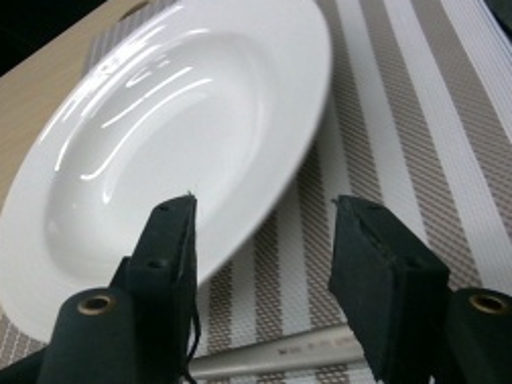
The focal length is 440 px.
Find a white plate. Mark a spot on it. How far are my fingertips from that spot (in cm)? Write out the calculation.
Where the fingertips would meet: pixel (261, 226), depth ≈ 11.2 cm
White plate: pixel (187, 116), depth ≈ 26.4 cm
Ahead = object depth - fingertip depth = 26.4 - 11.2 = 15.2 cm
Right of the fingertips ≈ -3.2 cm
Down from the fingertips ≈ -5.7 cm
Distance = sqrt(ahead^2 + right^2 + down^2) = sqrt(15.2^2 + (-3.2)^2 + (-5.7)^2) = 16.5 cm
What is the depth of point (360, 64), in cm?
21.2
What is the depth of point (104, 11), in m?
0.487
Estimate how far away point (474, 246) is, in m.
0.140
